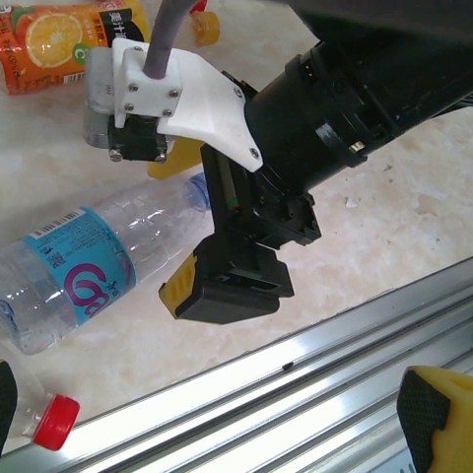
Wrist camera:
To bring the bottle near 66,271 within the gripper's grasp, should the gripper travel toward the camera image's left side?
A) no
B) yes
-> B
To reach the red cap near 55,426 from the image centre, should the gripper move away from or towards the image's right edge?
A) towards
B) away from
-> B
